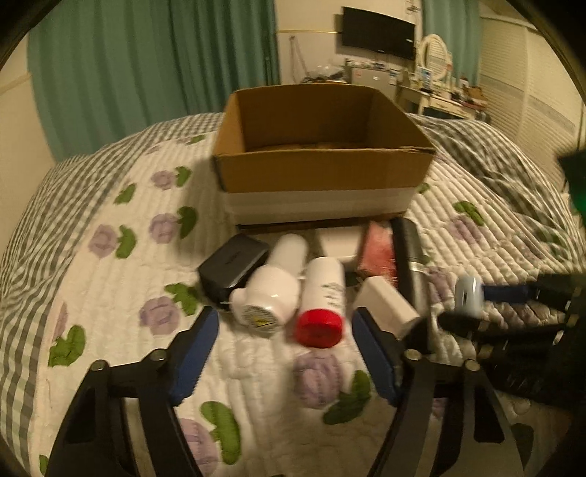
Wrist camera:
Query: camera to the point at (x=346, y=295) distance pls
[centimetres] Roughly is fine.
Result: Roughly 20 cm from the viewpoint.
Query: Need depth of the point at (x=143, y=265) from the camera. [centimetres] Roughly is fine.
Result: The depth is 21 cm.
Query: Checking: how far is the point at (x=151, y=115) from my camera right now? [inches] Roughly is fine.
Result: Somewhere near 45 in.
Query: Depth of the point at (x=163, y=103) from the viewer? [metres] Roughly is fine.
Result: The depth is 1.28 m.
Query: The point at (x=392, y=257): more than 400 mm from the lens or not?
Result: no
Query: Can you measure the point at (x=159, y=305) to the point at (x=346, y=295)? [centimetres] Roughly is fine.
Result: Around 17 cm.
